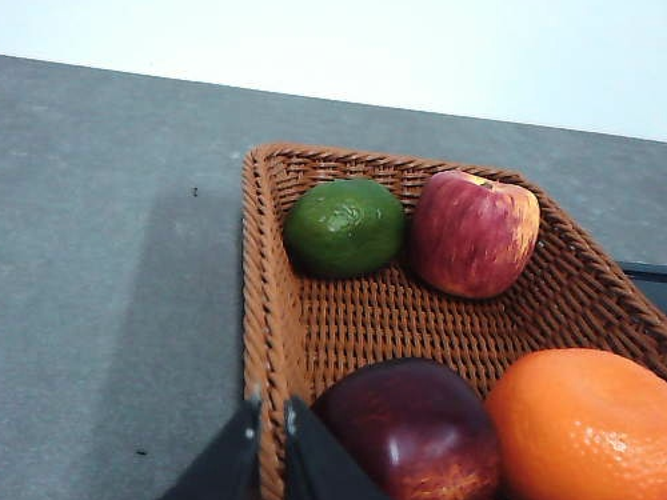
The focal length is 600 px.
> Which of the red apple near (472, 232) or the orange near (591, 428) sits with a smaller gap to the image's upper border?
The red apple.
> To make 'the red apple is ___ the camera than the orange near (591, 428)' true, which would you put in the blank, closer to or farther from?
Farther from.
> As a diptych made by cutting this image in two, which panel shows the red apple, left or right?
Right.
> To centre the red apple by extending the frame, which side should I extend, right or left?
Right.
